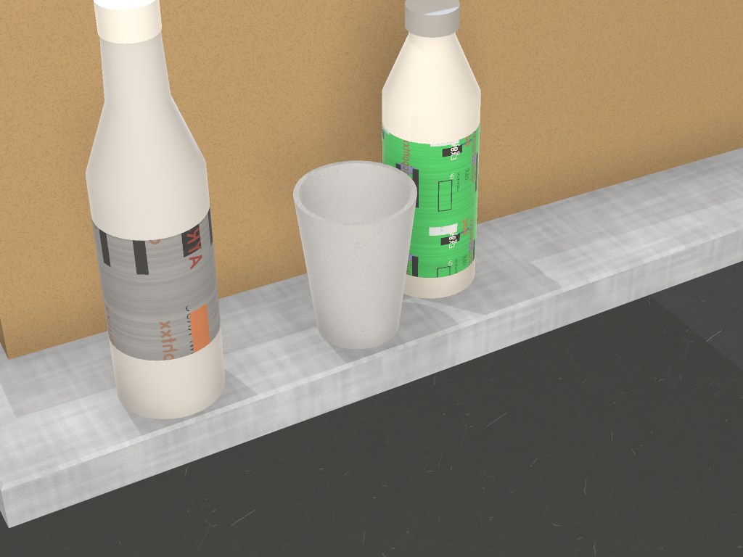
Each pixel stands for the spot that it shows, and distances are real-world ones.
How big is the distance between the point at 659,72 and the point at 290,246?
0.268 meters

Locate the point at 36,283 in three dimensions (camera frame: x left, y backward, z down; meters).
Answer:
(0.186, -0.813, 0.003)

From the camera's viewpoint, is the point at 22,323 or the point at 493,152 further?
the point at 493,152

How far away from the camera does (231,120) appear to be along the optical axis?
2.677ft

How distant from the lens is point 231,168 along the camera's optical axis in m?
0.832

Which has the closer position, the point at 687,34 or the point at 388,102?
the point at 388,102

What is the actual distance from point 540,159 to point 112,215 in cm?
32.6

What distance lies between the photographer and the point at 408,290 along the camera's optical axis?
875 mm

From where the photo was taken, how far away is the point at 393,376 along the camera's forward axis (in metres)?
0.845

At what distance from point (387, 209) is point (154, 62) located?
7.62 inches

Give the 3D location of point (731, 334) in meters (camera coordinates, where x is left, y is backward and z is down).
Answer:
(-0.527, -2.144, 0.082)

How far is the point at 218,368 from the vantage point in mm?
793

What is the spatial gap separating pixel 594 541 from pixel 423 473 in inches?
9.55

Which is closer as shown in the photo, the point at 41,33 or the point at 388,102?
the point at 41,33

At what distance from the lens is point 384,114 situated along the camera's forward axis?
32.52 inches

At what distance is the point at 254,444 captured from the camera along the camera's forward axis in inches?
77.12

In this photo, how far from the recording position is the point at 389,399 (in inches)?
80.01
